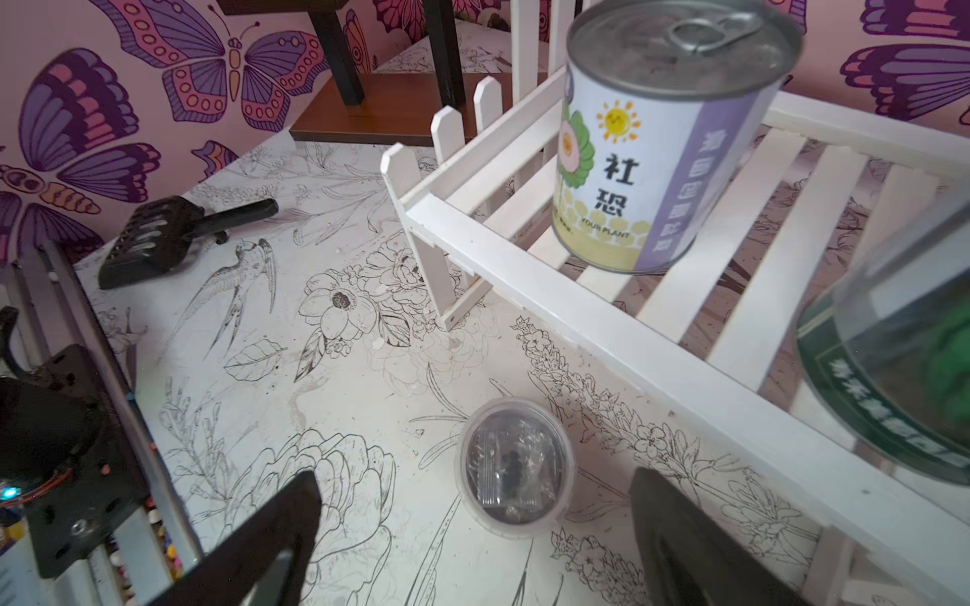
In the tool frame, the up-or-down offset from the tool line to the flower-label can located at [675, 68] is 10.1 cm up.
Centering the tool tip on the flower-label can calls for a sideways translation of 6.4 cm right.
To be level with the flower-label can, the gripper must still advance 7.0 cm.
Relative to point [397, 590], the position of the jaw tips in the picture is higher.
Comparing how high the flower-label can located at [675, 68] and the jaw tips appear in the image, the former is higher.
